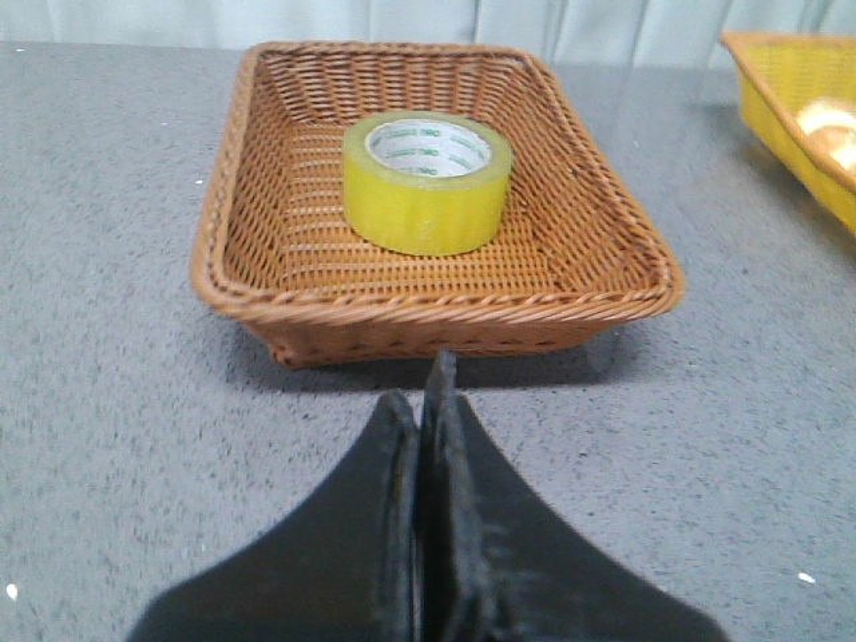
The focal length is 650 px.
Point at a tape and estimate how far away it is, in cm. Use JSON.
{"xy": [415, 154], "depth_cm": 46.1}
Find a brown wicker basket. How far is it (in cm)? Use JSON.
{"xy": [578, 264], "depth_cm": 40.2}
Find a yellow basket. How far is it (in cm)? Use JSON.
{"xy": [789, 70], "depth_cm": 62.3}
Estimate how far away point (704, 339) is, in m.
0.397
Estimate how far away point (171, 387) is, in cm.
33.3
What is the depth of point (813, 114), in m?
0.542
